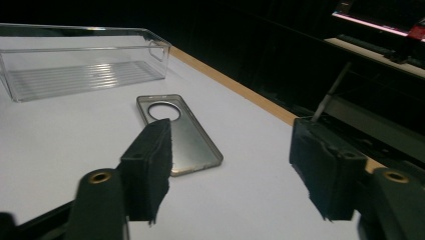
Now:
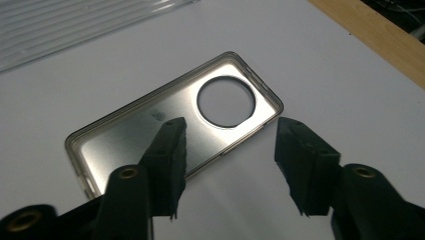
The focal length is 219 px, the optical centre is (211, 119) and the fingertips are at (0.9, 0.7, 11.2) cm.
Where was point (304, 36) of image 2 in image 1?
[224, 98]
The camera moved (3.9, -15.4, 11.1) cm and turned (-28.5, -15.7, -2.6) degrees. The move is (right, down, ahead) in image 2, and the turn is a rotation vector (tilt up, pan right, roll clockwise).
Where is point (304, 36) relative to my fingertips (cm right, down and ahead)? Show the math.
In image 1: (224, 98)
Lens distortion: small
With the camera's turn undone = (224, 98) rotated by (28.5, 15.7, 2.6) degrees = (302, -33)
Shift in y = -33 - 36 = -69 px
Pixels from centre = -33 - 119 = -152 px
Depth = (focal length * move down - pixels from centre * move ahead) / shift = (219 * (-15.4) - (-152) * 11.1) / (-69) = (-3372.6 - (-1687.2)) / (-69) = -1685.4 / (-69) = 24.4 cm
Right of the camera ≈ 10.3 cm
Down from the camera ≈ -9.4 cm
Offset = (right, down, depth) - fingertips = (10.3, -9.4, 24.4) - (0.9, 0.7, 11.2) = (9.4, -10.1, 13.2) cm
Between the fingers? no
